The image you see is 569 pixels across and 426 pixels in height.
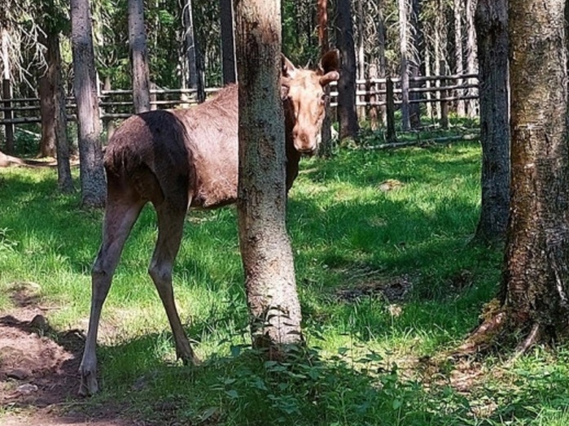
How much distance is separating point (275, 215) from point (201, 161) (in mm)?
1310

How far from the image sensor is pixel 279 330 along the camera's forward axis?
410 cm

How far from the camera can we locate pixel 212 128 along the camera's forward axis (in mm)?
5398

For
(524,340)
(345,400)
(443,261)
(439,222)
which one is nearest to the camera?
(345,400)

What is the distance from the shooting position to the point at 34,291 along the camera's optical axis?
7160 mm

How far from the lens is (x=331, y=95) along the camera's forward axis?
2249 cm

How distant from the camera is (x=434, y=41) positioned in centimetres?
3810

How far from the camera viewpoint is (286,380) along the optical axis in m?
3.89

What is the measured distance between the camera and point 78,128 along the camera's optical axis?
1252cm

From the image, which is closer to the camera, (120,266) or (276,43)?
(276,43)

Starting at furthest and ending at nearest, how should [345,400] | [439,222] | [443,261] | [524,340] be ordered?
[439,222], [443,261], [524,340], [345,400]

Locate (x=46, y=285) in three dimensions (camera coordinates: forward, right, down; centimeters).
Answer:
(717, -221, 68)

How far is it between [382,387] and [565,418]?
0.92 meters

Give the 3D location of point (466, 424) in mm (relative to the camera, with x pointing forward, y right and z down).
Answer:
(3435, 818, 951)

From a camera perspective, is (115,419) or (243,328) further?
(243,328)

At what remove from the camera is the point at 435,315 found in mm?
5543

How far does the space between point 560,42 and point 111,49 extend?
27.3 m

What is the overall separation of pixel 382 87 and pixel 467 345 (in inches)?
961

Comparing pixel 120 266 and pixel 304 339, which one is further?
pixel 120 266

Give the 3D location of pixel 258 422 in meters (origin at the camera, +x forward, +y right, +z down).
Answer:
(3.71, -0.13, 1.01)

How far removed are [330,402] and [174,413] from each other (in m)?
0.87

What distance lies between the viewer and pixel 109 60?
31831 mm

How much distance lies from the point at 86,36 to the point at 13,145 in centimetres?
1305
